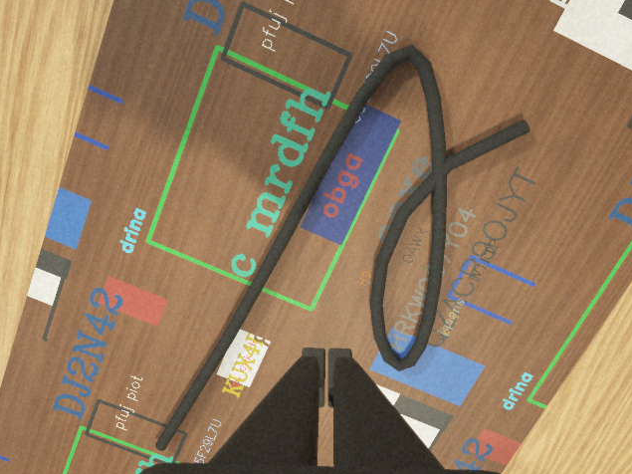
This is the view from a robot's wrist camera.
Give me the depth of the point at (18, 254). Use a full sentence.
The point at (18, 254) lies at roughly 8.5 inches from the camera.
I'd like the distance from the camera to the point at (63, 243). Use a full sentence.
The point at (63, 243) appears at a camera distance of 8.4 inches.
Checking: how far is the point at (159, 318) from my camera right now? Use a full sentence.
The distance from the camera to the point at (159, 318) is 8.8 inches.
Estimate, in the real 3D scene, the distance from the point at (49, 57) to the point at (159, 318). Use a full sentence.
The distance from the point at (49, 57) to the point at (159, 318) is 4.8 inches.
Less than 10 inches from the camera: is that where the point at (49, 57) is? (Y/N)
Y
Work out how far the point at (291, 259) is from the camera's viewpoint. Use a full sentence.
The point at (291, 259) sits 8.4 inches from the camera.
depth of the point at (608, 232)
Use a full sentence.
The estimated depth of the point at (608, 232) from the camera is 8.2 inches.
